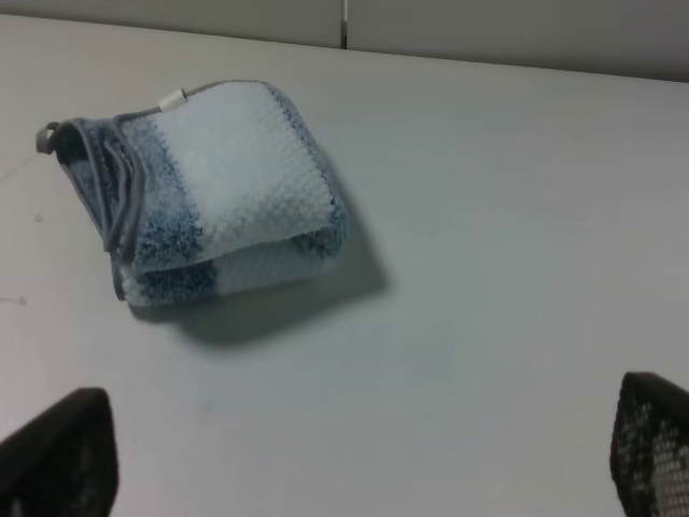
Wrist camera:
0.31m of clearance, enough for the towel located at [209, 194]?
yes
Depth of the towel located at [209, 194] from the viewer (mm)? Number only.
417
